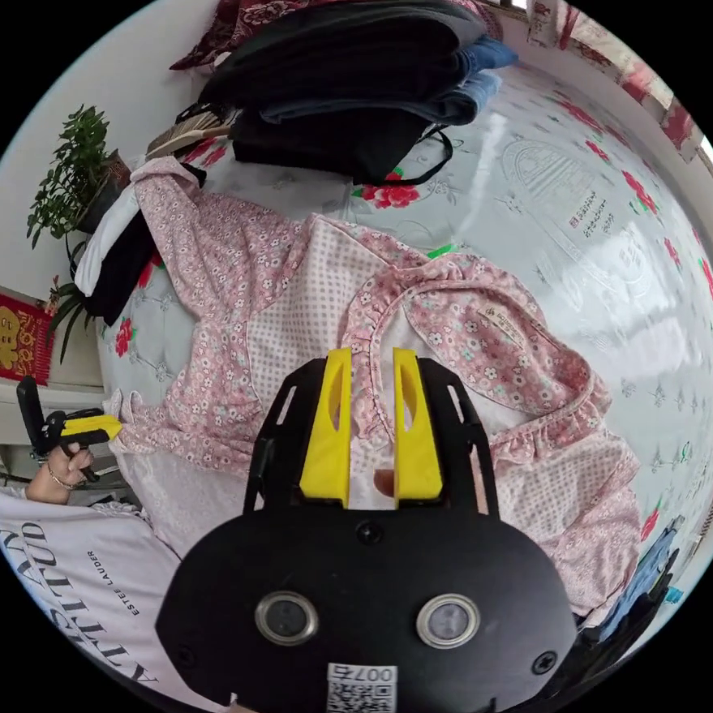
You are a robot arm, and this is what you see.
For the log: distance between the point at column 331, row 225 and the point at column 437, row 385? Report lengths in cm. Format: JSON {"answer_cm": 20.5}
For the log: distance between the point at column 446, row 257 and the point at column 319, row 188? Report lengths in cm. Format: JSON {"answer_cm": 22.3}
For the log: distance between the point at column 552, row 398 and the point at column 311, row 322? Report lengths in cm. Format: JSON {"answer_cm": 27.1}
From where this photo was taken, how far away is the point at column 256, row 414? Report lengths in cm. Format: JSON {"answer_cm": 24.5}
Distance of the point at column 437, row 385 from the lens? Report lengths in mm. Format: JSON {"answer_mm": 90}
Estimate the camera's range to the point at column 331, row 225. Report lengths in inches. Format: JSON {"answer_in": 8.5}
